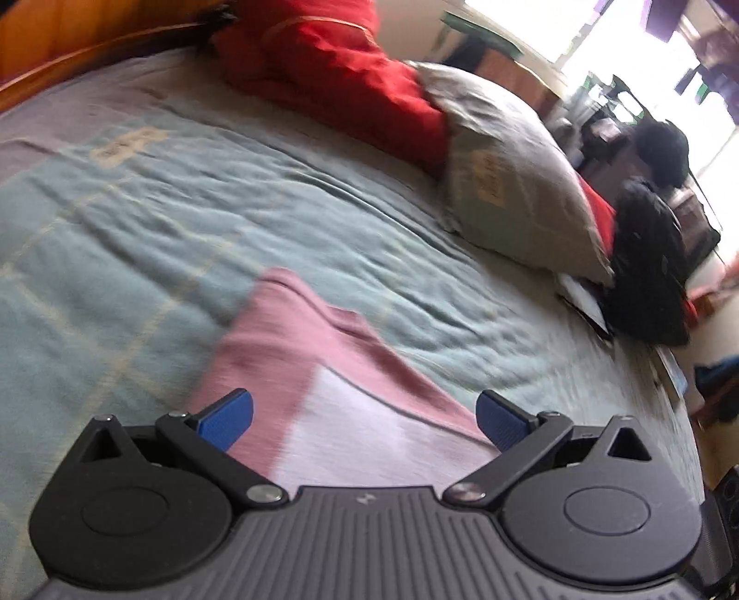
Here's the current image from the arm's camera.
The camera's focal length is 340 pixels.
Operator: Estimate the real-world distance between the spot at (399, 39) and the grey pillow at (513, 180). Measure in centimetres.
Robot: 184.3
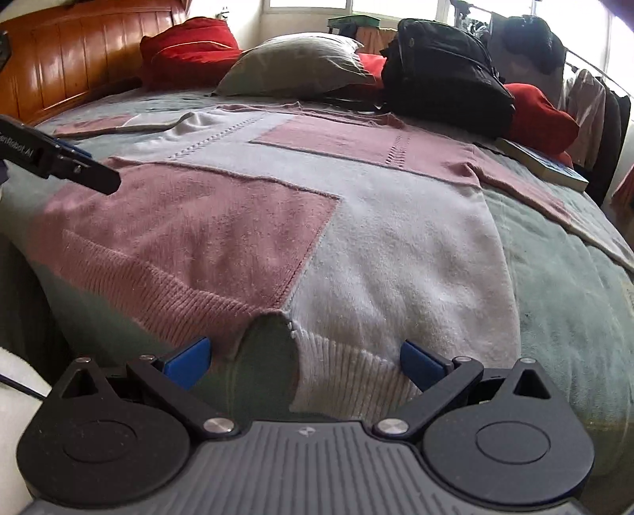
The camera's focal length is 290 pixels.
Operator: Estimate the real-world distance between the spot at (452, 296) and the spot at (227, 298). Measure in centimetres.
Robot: 13.9
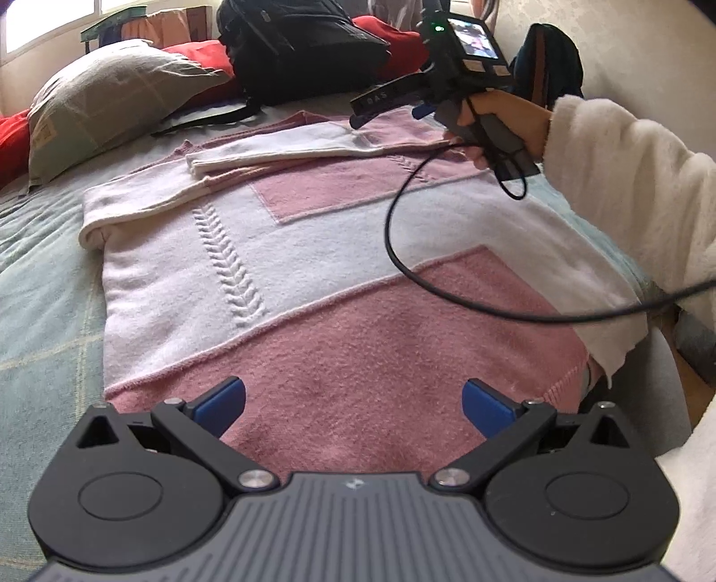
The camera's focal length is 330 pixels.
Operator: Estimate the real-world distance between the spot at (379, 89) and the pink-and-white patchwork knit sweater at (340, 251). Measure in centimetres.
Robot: 18.0
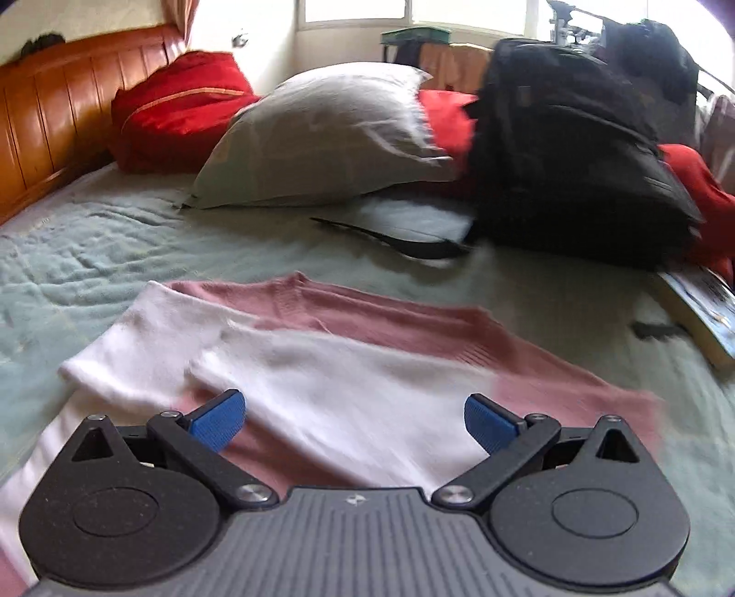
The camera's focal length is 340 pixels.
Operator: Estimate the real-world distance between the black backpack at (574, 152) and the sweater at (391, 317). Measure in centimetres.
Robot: 29.2
